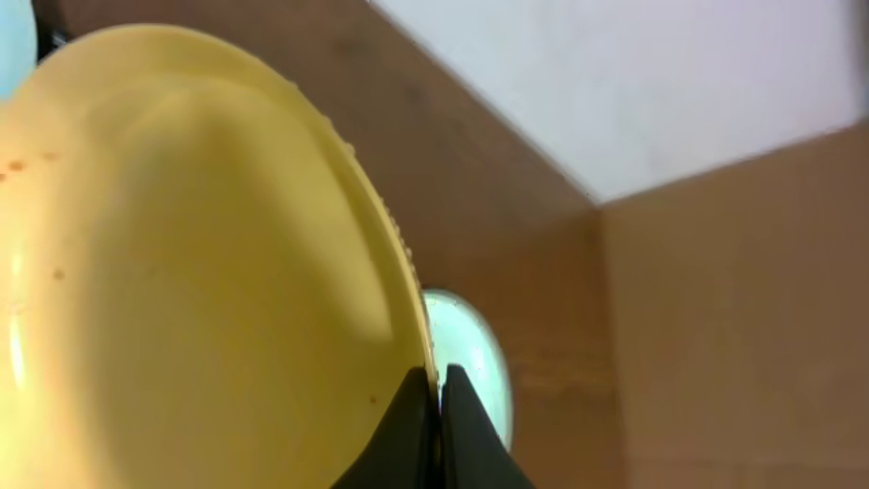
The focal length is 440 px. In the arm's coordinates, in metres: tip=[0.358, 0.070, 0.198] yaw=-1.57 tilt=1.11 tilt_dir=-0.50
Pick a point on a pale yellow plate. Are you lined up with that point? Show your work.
Pale yellow plate: pixel (145, 178)
Going straight down, the gripper lands at: (342, 414)
Error right in the picture ≈ -0.056 m
Error up in the picture ≈ 0.065 m
Picture right, in the arm's axes = (cos(yaw), sin(yaw)) = (cos(-1.57), sin(-1.57)) = (0.001, -1.000)
Picture up, in the arm's axes = (-sin(yaw), cos(yaw)) = (1.000, 0.001)
Move = error right × picture right + error up × picture up = -0.056 × (0.001, -1.000) + 0.065 × (1.000, 0.001) = (0.065, 0.056) m
Goal = tip + move = (0.358, 0.070) + (0.065, 0.056) = (0.423, 0.126) m
Distance to move = √(0.065² + 0.056²) = 0.086 m
Lined up (within 0.02 m)? 0.086 ≥ 0.02, so no
